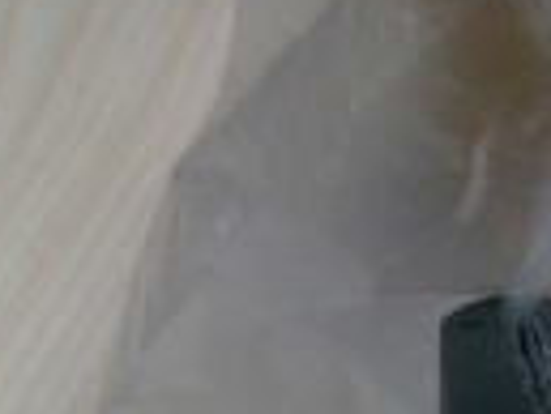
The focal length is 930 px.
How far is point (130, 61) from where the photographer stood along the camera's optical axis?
27.1 centimetres

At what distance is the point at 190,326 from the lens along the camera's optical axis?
0.215 m

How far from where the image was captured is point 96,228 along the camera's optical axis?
24.3 cm

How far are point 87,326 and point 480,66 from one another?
0.128 metres

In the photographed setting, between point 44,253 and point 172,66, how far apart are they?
6.4cm

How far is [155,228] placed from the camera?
0.777ft

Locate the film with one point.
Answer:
(536,262)

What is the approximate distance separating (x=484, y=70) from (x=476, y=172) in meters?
0.018

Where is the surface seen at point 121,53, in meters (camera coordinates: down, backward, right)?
(-0.042, -0.274, -0.041)

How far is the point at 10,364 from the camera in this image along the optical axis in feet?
0.741

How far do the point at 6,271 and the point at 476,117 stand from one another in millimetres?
141

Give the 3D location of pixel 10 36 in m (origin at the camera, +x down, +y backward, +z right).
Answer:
(-0.047, -0.284, -0.072)

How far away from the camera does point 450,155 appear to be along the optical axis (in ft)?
0.494

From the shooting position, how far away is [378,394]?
0.613ft

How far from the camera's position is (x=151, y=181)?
0.811 feet
